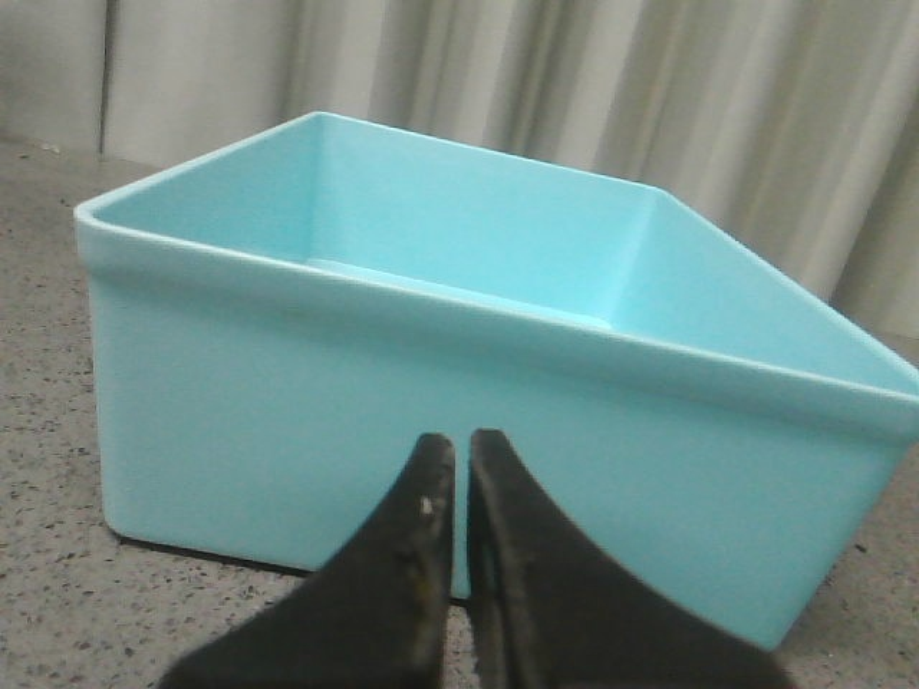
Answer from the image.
Input: What's the distance between the gripper's fingertips and the large turquoise-blue rectangular box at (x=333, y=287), in m?
Output: Measured from the fingertips, the large turquoise-blue rectangular box is 0.084 m away.
